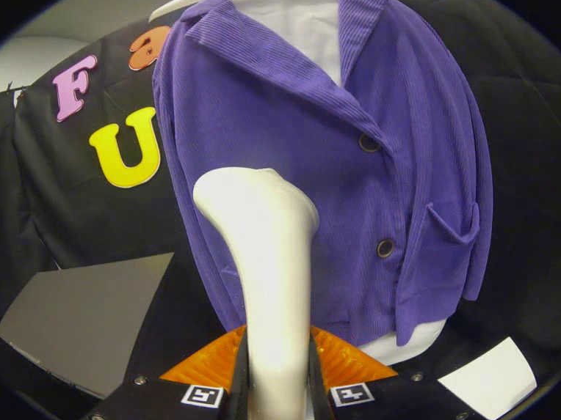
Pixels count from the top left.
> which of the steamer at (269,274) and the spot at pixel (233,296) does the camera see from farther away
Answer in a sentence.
Of the steamer at (269,274) and the spot at pixel (233,296), the one sitting further away is the spot at pixel (233,296).
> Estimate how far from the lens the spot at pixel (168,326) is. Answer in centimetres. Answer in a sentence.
The spot at pixel (168,326) sits 28.4 cm from the camera.
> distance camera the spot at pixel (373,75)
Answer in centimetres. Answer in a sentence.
From the viewpoint of this photo, the spot at pixel (373,75) is 19.1 cm away.
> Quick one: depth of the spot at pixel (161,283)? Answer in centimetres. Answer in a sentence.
The image puts the spot at pixel (161,283) at a depth of 31.9 cm.
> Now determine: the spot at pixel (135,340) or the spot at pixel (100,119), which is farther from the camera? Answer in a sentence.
Measured from the camera, the farther of the spot at pixel (135,340) and the spot at pixel (100,119) is the spot at pixel (100,119).
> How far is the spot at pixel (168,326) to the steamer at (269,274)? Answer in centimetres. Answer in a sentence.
The vector from the spot at pixel (168,326) to the steamer at (269,274) has a length of 28.0 cm.
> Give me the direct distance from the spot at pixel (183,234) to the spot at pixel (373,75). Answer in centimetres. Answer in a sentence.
The distance from the spot at pixel (183,234) to the spot at pixel (373,75) is 86.1 cm.
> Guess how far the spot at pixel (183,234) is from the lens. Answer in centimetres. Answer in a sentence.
The distance from the camera to the spot at pixel (183,234) is 86.7 cm.
